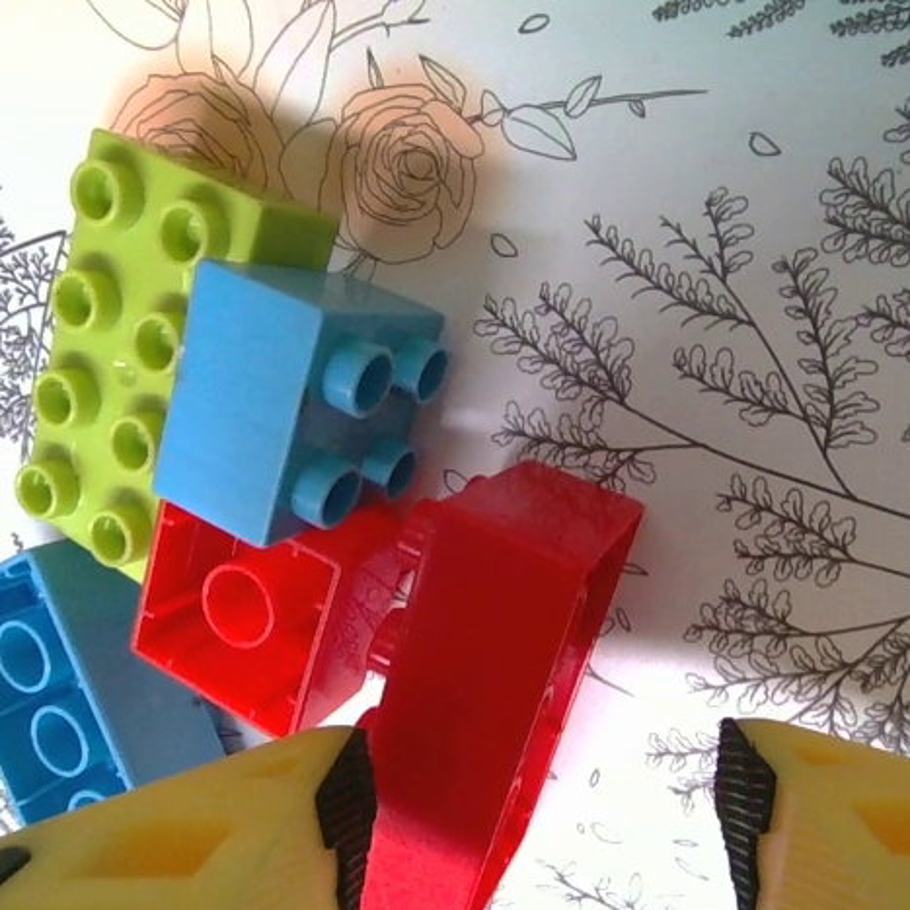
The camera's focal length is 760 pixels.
Of the lime brick at (121, 332) and the light blue brick at (287, 400), the object located farther from the end-effector's fingertips is the lime brick.
the on-screen vertical direction for getting the red sloped brick at (492, 663) to the lime brick at (121, 332) is up
The side of the image the light blue brick at (287, 400) must move toward to reach the red sloped brick at (492, 663) is the right.
